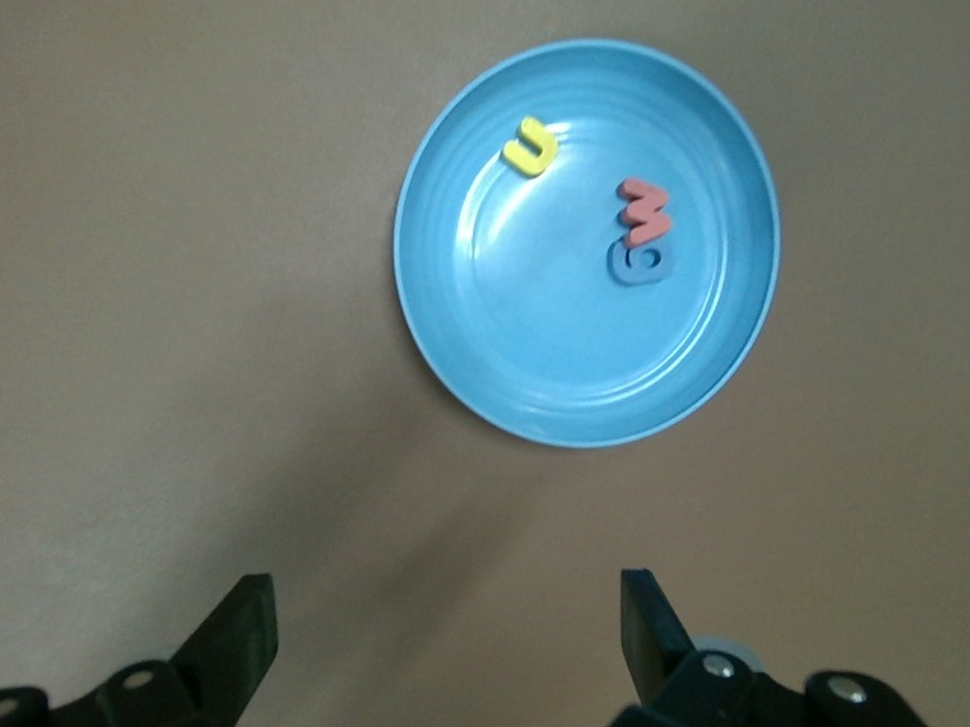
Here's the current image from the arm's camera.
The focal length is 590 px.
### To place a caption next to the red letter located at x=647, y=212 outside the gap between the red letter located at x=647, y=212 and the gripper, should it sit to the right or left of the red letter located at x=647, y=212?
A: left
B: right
B: right

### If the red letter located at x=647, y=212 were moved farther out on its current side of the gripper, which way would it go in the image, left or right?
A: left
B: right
B: right

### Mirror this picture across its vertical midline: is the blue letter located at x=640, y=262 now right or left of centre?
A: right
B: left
B: left

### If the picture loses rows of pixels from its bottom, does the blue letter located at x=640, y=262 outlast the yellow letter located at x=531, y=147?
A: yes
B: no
B: no

